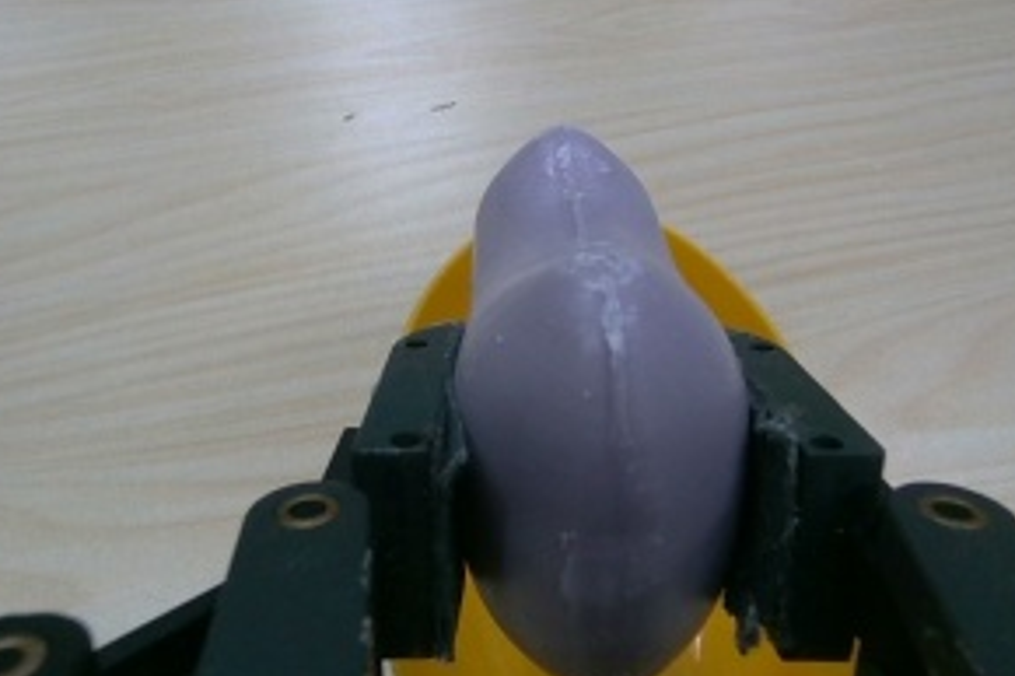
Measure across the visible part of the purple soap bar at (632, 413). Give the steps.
Real size ≈ 3.0 cm
Opposite edges: (463, 413), (747, 413)
Apparent size = 747 - 463 = 284 px
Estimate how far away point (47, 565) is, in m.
0.170
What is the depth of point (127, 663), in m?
0.062
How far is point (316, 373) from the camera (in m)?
0.203
